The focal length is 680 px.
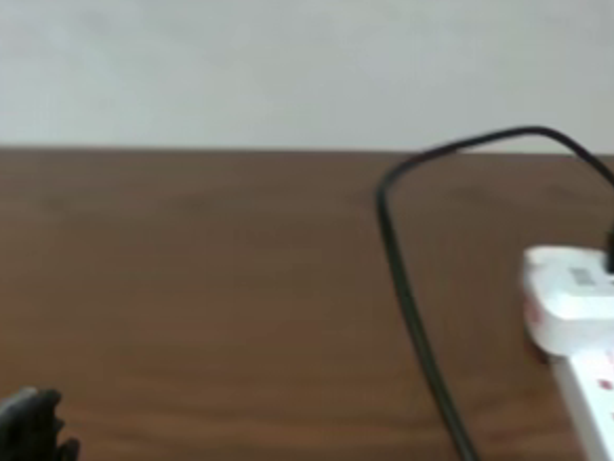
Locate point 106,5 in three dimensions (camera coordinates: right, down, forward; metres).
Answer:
(-0.165, -0.188, 0.581)

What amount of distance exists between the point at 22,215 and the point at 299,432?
0.313 meters

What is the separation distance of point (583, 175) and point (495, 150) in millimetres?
85

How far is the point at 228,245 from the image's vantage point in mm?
489

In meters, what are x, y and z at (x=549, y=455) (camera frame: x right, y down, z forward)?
(0.114, 0.105, 0.312)

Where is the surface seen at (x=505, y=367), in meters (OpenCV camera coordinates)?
(0.108, 0.074, 0.364)

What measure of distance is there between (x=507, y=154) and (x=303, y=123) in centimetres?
18.7

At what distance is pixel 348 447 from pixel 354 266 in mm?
155

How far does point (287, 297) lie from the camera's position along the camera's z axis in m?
0.432

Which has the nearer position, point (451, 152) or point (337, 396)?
point (337, 396)

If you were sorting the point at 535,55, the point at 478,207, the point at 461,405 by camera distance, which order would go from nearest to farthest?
the point at 461,405
the point at 478,207
the point at 535,55

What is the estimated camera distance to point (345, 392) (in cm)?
35.7

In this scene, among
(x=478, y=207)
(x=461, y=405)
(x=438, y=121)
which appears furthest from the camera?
(x=438, y=121)

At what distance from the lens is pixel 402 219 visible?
509mm

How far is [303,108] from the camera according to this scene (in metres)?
0.617

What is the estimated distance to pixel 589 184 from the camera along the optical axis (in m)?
0.543

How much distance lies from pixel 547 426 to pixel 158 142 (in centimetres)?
44.1

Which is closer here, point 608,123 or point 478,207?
point 478,207

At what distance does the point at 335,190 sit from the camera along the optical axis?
0.556 metres

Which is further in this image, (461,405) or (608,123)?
(608,123)

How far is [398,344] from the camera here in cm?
38.8

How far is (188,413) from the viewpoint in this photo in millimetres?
353

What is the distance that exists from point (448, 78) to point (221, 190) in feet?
0.726
